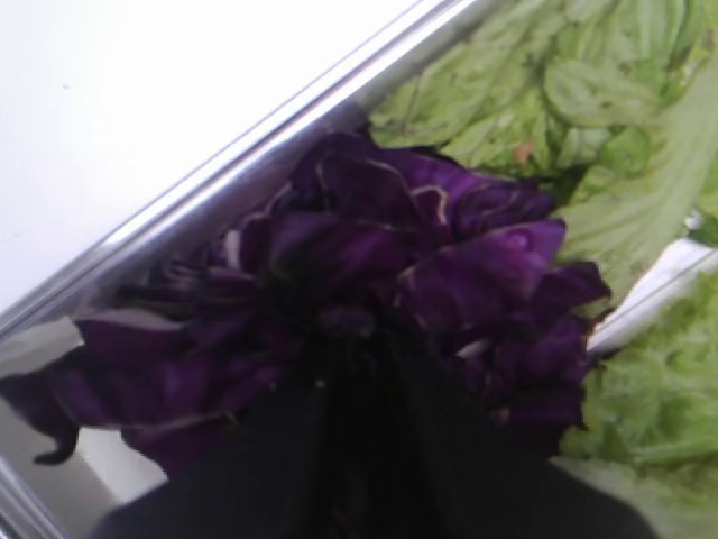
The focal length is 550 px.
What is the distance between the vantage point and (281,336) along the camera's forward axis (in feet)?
0.391

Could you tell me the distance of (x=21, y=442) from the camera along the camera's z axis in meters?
0.141

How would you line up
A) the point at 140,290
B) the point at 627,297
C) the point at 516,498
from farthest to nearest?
1. the point at 627,297
2. the point at 140,290
3. the point at 516,498

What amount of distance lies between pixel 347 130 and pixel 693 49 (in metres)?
0.078

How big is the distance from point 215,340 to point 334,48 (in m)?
0.075

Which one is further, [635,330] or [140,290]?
[635,330]

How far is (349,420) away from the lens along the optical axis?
0.385 feet

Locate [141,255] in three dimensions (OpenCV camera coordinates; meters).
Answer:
(-0.043, 0.002, 0.109)

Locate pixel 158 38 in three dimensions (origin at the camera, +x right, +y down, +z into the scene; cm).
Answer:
(-4.9, -5.0, 13.5)

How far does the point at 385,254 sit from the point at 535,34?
0.181 feet

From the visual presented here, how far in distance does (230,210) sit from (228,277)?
1.4 cm

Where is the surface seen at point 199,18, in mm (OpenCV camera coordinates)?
(-39, -55, 135)

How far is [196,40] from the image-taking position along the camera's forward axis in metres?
0.135

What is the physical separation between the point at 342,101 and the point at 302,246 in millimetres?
30

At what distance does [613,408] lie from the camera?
12.7 centimetres

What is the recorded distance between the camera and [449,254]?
4.72 inches

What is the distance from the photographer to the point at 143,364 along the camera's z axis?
0.119 metres

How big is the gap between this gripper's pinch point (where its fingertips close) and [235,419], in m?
0.031

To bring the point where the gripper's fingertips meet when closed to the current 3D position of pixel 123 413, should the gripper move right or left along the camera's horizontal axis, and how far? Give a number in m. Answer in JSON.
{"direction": "left", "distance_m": 0.049}

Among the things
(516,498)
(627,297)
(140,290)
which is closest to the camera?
(516,498)

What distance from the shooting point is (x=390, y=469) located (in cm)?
10.7

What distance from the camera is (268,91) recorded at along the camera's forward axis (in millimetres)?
137

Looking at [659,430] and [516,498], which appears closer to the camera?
[516,498]

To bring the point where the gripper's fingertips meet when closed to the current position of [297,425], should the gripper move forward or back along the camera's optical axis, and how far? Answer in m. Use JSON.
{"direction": "back", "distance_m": 0.042}

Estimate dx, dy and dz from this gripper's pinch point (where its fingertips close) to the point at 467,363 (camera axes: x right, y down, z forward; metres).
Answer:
(0.024, 0.000, 0.009)
